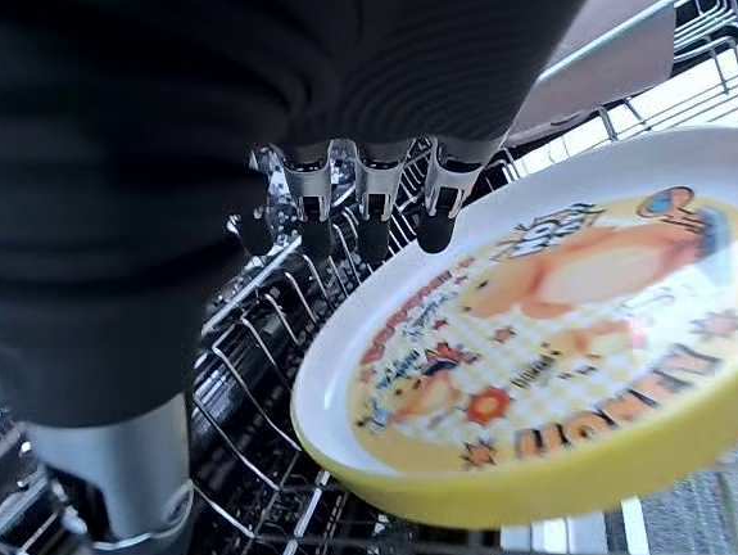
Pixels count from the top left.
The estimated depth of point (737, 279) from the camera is 12 cm.
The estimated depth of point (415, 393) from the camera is 17 cm.
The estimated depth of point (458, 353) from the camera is 17 cm.
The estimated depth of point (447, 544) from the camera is 17 cm.
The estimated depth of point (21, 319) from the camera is 5 cm.
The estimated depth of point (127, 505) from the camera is 8 cm.
